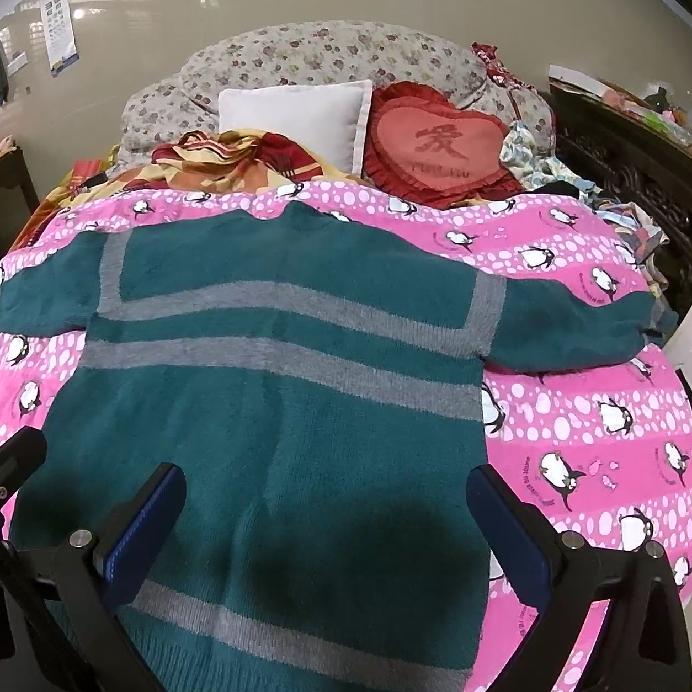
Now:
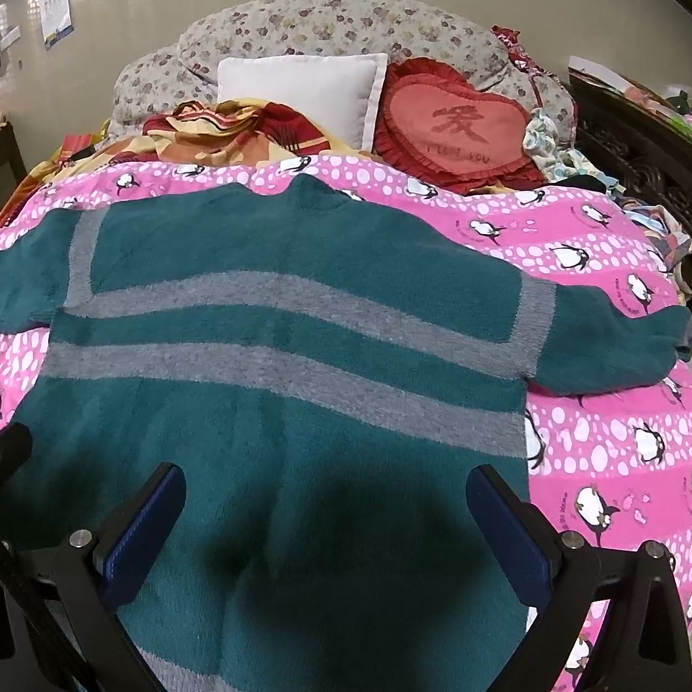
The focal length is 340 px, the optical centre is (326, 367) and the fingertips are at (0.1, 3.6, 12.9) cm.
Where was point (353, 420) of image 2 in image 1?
[334, 391]
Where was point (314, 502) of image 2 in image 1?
[304, 452]
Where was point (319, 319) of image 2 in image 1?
[307, 315]
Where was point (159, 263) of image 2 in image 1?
[179, 275]
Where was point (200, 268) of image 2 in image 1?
[213, 279]
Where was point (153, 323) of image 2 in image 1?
[176, 323]
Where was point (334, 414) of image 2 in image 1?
[320, 386]
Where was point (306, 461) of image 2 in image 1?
[298, 421]
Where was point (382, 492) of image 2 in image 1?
[358, 445]
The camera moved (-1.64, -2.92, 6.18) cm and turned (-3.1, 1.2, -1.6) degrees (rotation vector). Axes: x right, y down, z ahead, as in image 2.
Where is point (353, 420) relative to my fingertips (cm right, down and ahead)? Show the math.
Match in image 1: (334, 391)
Lens distortion: small
Without the rotation = (334, 391) rotated by (3.1, -1.2, 1.6) degrees = (326, 373)
Shift in y = 373 − 420 = -47 px
Pixels from centre = 373 − 367 = 6 px
Depth = (focal length × move down − pixels from centre × move ahead) / shift = (340 × (-2.92) − 6 × 6.18) / (-47) = (-992.8 − 37.08) / (-47) = -1029.88 / (-47) = 21.9 cm
Right of the camera = (x − centre x) × depth / focal length = (353 − 326) × 21.9 / 340 = 1.7 cm
Down from the camera = (y − centre y) × depth / focal length = (420 − 367) × 21.9 / 340 = 3.4 cm
Offset = (right, down, depth) − fingertips = (1.7, 3.4, 21.9) − (0.1, 3.6, 12.9) = (1.6, -0.2, 9.0) cm
Between the fingers? no
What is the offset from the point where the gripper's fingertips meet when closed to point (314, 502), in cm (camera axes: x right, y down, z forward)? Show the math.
Match in image 1: (304, 452)
Lens distortion: too large to triangulate
Depth by eye ≈ 18.8 cm
Right of the camera ≈ -0.7 cm
Down from the camera ≈ 8.0 cm
Offset = (right, down, depth) − fingertips = (-0.7, 8.0, 18.8) − (0.1, 3.6, 12.9) = (-0.8, 4.4, 5.9) cm
Between the fingers? no
